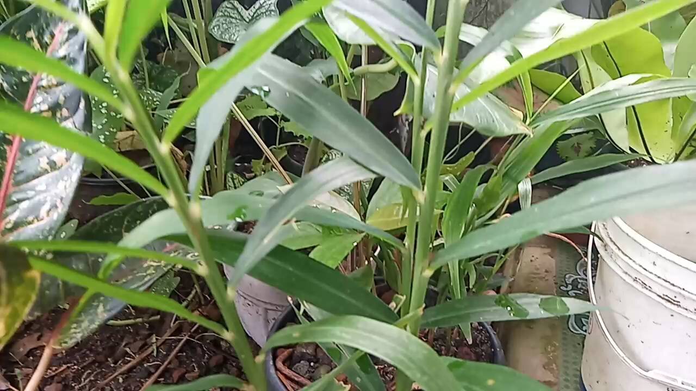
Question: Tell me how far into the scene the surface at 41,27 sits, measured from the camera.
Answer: Approximately 0.744 m.

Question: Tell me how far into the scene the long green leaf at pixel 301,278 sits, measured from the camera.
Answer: Approximately 0.720 m.

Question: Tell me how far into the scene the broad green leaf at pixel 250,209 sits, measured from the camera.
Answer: Approximately 0.712 m.

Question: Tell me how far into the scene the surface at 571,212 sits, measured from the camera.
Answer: Approximately 0.634 m.

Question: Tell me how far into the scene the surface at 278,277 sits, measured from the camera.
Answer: Approximately 0.717 m.

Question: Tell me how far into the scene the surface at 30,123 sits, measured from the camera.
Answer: Approximately 0.560 m.

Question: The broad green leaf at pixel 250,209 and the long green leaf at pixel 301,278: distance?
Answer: Approximately 0.069 m.

